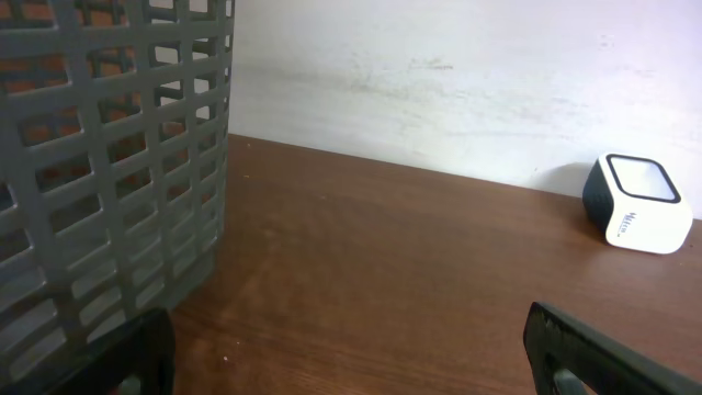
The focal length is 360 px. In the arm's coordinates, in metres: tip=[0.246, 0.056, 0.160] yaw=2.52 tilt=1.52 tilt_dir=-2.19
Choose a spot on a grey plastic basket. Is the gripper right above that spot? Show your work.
Grey plastic basket: at (110, 165)
Going straight down, the gripper lands: below the image
Error right in the image ~ -0.126 m
Error up in the image ~ 0.102 m
Image right, in the arm's axes = (cos(yaw), sin(yaw)) = (cos(2.52), sin(2.52)) = (-0.813, 0.582)
Image up, in the arm's axes = (-sin(yaw), cos(yaw)) = (-0.582, -0.813)
Move = error right * image right + error up * image up = -0.126 * (-0.813, 0.582) + 0.102 * (-0.582, -0.813) = (0.043, -0.156) m
Target = tip + move = (0.246, 0.056) + (0.043, -0.156) = (0.289, -0.100) m
Length of the move = sqrt(0.043**2 + (-0.156)**2) = 0.162 m
Lined up (within 0.02 m)? 0.162 >= 0.02, so no
